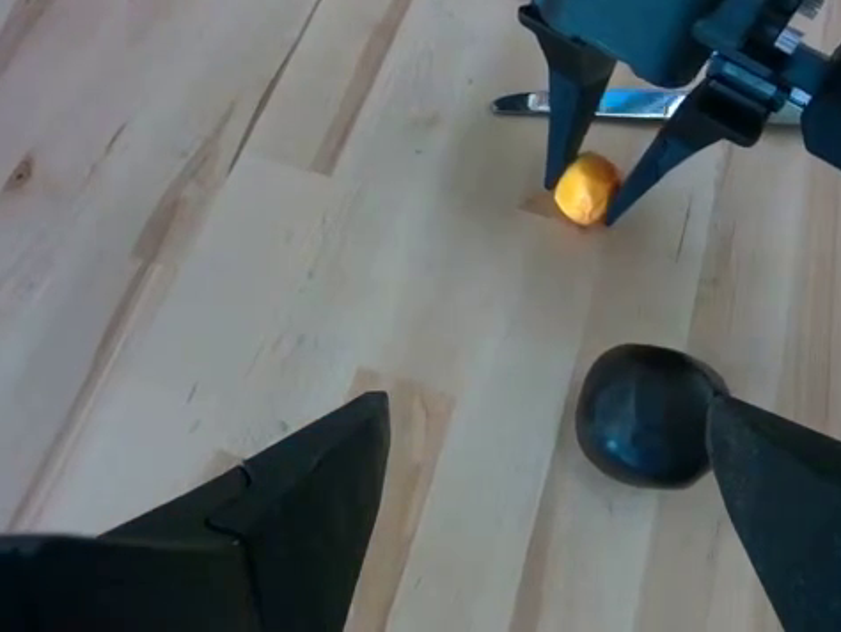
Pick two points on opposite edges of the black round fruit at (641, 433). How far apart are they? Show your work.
Real size ~ 5.0 cm
Endpoints: (628, 484), (664, 348)
Size in the image = sqrt((664 - 628)**2 + (484 - 348)**2) = 141 px
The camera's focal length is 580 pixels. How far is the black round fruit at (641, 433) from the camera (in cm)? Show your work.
Depth = focal length * real size / size in the image = 580 * 5.0 / 141 = 20.6 cm
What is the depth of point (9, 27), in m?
0.275
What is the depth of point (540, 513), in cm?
22.7
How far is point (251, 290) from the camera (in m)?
0.245
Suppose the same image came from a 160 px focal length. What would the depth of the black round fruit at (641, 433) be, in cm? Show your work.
Depth = focal length * real size / size in the image = 160 * 5.0 / 141 = 5.7 cm
